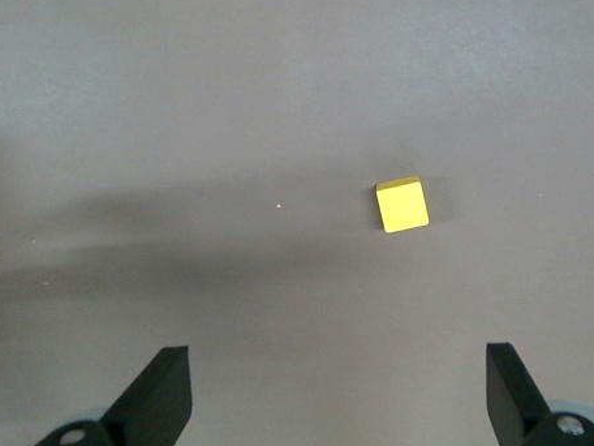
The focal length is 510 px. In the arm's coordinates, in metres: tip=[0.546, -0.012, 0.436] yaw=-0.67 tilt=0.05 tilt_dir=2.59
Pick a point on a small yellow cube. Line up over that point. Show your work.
Small yellow cube: pixel (401, 205)
Where the gripper would land: (379, 175)
Gap right in the picture ≈ 0.026 m
Gap up in the picture ≈ -0.027 m
Picture right, in the arm's axes = (cos(yaw), sin(yaw)) = (cos(-0.67), sin(-0.67)) = (0.784, -0.621)
Picture up, in the arm's axes = (-sin(yaw), cos(yaw)) = (0.621, 0.784)
Move = gap right × picture right + gap up × picture up = 0.026 × (0.784, -0.621) + (-0.027) × (0.621, 0.784) = (0.004, -0.037) m
New position = tip + move = (0.546, -0.012) + (0.004, -0.037) = (0.550, -0.049) m
Distance to move = √(0.004² + (-0.037)²) = 0.037 m
Lined up already (within 0.02 m)? 0.037 ≥ 0.02, so no
